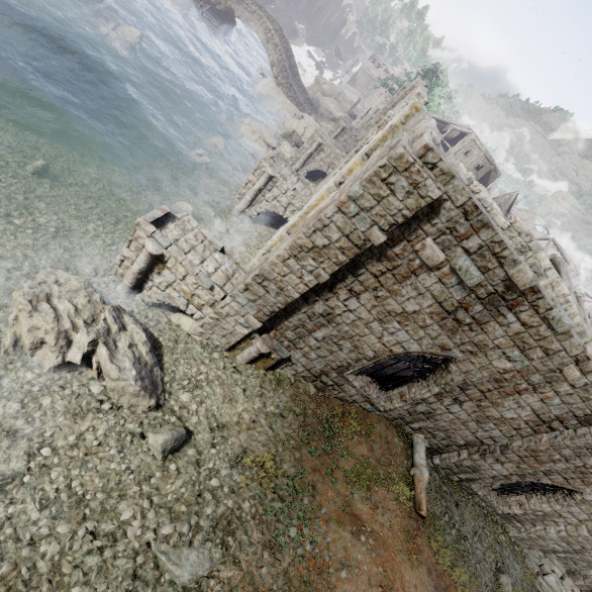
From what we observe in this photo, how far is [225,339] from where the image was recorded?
11.0m

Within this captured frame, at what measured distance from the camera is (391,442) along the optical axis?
421 inches

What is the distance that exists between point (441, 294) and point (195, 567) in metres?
8.40

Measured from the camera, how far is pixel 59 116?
51.4 ft

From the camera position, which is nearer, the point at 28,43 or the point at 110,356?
the point at 110,356

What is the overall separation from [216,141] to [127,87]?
587 cm

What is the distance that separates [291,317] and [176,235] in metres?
4.52

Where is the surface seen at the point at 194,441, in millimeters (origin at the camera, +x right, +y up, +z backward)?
(-2750, -3991, -8795)

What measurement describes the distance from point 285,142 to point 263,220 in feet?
39.7

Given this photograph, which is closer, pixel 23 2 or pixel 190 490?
pixel 190 490

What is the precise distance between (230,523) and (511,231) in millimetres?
16974

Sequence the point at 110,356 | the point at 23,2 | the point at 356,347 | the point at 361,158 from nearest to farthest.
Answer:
the point at 110,356 < the point at 356,347 < the point at 361,158 < the point at 23,2

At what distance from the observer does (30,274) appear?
10.1 meters

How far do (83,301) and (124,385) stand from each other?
2.88 metres

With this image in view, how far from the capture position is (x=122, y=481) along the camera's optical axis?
24.9ft

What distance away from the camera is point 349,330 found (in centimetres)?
960

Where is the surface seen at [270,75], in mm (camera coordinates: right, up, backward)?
(-3161, 27882, -41907)

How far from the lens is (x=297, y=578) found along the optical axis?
734 centimetres

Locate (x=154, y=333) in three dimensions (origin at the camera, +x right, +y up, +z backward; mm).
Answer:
(-4641, -1262, -10753)

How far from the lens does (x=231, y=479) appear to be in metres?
8.45

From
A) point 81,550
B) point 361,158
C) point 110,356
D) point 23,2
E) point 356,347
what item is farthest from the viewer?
point 23,2

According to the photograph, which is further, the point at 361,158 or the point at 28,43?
the point at 28,43

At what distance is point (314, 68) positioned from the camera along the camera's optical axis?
71828mm
